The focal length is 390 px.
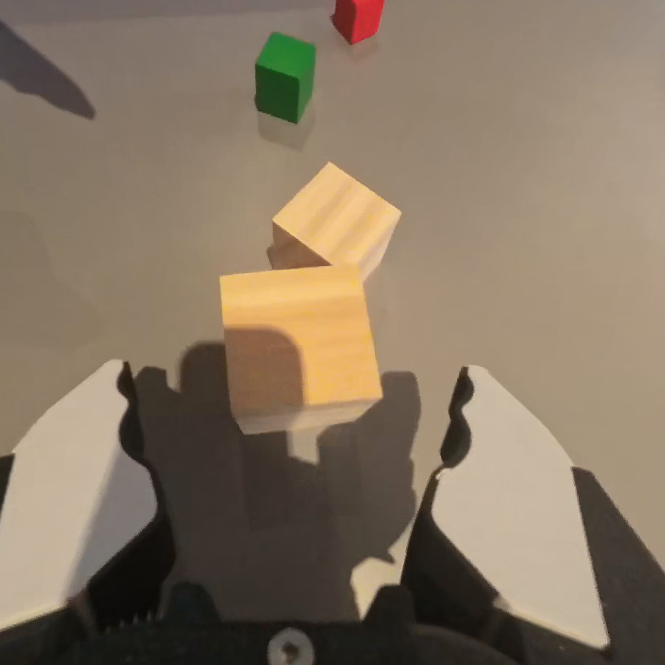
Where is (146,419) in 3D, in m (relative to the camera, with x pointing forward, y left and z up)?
(0.163, 0.084, -0.040)

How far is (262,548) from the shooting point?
5.89 inches

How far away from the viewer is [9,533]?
57 mm

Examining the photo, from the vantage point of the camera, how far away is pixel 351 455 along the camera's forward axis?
17.0 centimetres

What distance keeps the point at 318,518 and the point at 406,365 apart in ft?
0.268

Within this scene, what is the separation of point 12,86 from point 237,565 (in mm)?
283

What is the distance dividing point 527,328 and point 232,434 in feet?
0.504

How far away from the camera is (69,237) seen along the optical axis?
0.193 m

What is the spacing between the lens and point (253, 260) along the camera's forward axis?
0.202 m

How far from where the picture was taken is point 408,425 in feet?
0.589

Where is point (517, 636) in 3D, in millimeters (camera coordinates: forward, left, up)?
(53, -26, -44)

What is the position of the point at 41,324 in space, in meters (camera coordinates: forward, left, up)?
(0.173, 0.138, 0.002)

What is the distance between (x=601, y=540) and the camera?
2.72 inches

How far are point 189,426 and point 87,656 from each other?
0.424ft

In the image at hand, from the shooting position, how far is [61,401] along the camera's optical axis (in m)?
0.091

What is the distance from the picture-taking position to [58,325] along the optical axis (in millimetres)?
174
